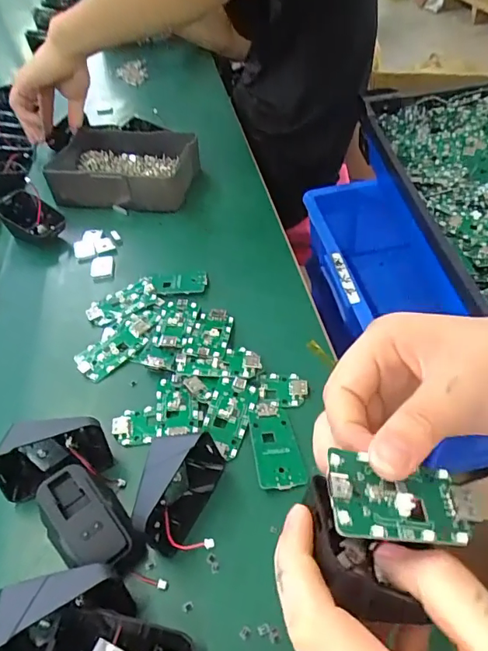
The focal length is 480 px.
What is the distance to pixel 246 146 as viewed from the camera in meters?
0.65

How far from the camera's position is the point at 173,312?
0.43 m

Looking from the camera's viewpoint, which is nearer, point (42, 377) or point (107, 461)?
point (107, 461)

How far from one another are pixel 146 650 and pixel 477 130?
2.436 feet

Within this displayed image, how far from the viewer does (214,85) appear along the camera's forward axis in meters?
0.81

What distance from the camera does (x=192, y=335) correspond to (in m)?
0.40

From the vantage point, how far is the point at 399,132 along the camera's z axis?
0.72 meters

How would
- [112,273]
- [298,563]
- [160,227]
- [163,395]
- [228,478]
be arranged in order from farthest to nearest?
[160,227] → [112,273] → [163,395] → [228,478] → [298,563]

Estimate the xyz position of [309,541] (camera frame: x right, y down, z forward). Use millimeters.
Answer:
(24, 78, 175)

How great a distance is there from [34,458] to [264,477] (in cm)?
15.3

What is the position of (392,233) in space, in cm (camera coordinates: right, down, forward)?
(25.3, -15.7, 82.1)

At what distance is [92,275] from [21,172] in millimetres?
262

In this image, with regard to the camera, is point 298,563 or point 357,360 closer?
point 298,563

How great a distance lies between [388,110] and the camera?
0.78 meters

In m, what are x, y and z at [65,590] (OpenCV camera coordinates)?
(-0.089, 0.132, 0.241)

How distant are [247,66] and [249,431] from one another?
2.414 ft

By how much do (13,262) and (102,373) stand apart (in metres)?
0.22

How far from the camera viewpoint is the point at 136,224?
1.776ft

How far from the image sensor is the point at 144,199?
55.5cm

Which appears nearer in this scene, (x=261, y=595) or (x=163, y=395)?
(x=261, y=595)

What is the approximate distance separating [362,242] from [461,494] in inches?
26.78

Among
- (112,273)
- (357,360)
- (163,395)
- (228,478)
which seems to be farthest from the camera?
(112,273)

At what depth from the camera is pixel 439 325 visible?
0.734ft
